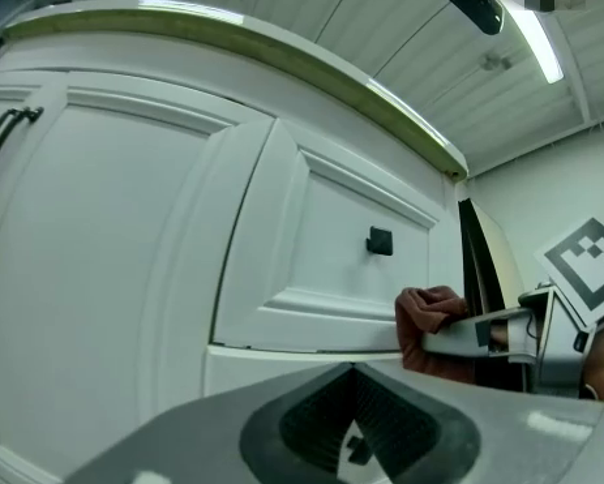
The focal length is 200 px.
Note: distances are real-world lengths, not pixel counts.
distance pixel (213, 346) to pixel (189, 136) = 18 cm
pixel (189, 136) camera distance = 17 cm
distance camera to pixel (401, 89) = 175 cm
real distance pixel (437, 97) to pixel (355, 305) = 265 cm
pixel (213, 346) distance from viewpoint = 13 cm
